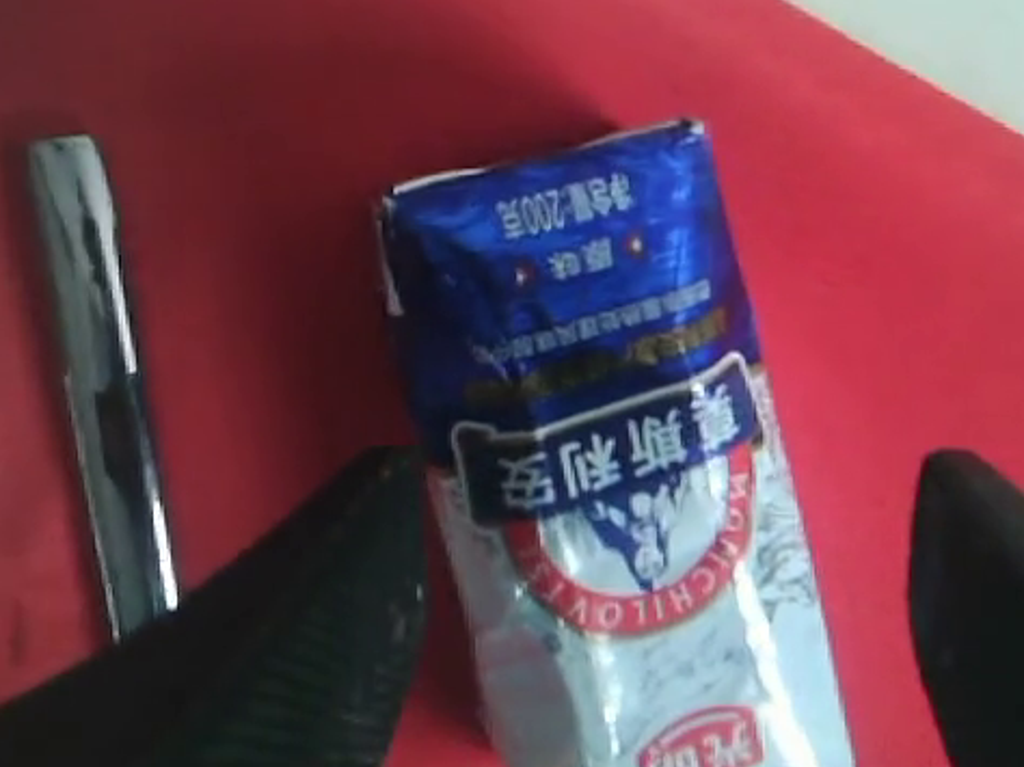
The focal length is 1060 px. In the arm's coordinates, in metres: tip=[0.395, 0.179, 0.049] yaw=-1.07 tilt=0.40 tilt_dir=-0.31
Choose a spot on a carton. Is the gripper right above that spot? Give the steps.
Carton: pixel (608, 405)
Where the gripper would land: (615, 462)
Gap right in the picture ≈ -0.002 m
Gap up in the picture ≈ 0.008 m
Picture right, in the arm's axes = (cos(yaw), sin(yaw)) = (cos(-1.07), sin(-1.07)) = (0.480, -0.877)
Picture up, in the arm's axes = (-sin(yaw), cos(yaw)) = (0.877, 0.480)
Move = gap right × picture right + gap up × picture up = -0.002 × (0.480, -0.877) + 0.008 × (0.877, 0.480) = (0.006, 0.006) m
Goal = tip + move = (0.395, 0.179) + (0.006, 0.006) = (0.401, 0.185) m
Distance to move = √(0.006² + 0.006²) = 0.008 m
Lined up (within 0.02 m)? 0.008 < 0.02, so yes
